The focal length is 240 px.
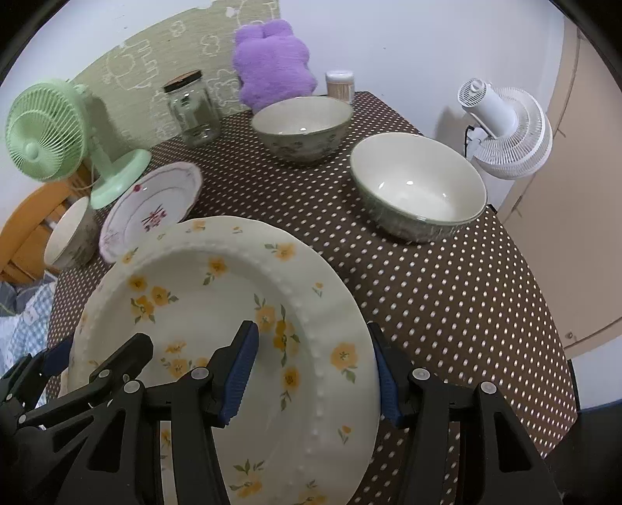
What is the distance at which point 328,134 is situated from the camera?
22.3cm

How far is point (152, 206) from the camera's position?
28.3cm

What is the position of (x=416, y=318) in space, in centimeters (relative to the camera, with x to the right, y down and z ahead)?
(8.9, 4.4, 18.1)

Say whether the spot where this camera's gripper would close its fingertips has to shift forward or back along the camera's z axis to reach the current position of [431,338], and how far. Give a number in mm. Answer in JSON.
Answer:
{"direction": "forward", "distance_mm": 42}

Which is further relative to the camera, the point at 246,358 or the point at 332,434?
the point at 246,358

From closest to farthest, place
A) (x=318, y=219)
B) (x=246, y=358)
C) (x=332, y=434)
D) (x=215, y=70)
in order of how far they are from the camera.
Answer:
(x=332, y=434) → (x=246, y=358) → (x=318, y=219) → (x=215, y=70)

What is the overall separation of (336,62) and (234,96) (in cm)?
23.0

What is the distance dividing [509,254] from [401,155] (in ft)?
0.538

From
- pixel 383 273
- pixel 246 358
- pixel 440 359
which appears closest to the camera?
pixel 246 358

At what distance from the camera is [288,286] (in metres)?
0.110

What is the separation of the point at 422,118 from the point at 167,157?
0.647 metres

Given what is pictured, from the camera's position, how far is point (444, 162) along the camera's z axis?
192 mm

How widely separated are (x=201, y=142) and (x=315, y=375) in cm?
41.6

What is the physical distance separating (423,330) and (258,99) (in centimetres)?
40.5

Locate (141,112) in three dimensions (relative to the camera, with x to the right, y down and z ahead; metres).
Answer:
(-0.357, -0.326, 0.340)

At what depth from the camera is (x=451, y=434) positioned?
0.420 feet

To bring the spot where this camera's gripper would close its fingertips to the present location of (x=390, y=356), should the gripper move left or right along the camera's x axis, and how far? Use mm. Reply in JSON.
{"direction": "right", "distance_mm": 30}

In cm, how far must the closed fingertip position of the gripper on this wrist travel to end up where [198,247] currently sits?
8.1

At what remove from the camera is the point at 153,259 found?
131 millimetres

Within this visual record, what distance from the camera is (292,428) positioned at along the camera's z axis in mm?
83

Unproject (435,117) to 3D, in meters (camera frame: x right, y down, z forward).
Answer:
(0.367, -0.430, 0.527)

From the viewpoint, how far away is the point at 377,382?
0.082 metres

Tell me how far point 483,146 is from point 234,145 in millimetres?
583

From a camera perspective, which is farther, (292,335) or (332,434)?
(292,335)

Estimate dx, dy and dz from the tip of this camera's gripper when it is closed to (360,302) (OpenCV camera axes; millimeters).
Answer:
(41, -6, 64)

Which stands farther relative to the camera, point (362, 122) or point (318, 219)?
point (362, 122)

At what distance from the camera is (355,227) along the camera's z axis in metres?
0.233
